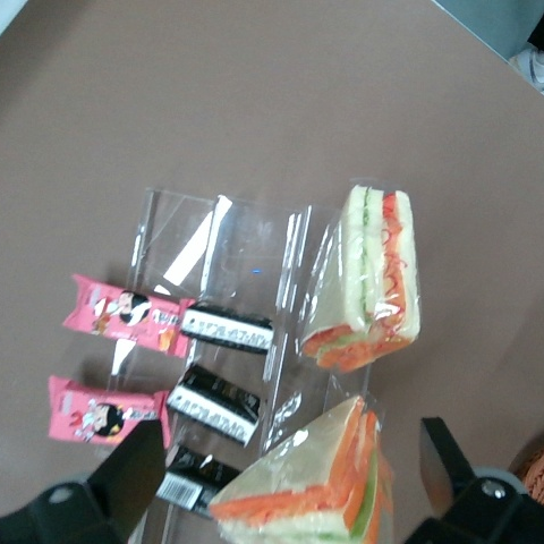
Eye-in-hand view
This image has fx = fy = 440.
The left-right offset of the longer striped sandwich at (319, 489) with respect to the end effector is 0.7 cm to the right.
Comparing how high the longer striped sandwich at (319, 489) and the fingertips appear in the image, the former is lower.
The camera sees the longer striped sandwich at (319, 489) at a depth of 26.2 cm.
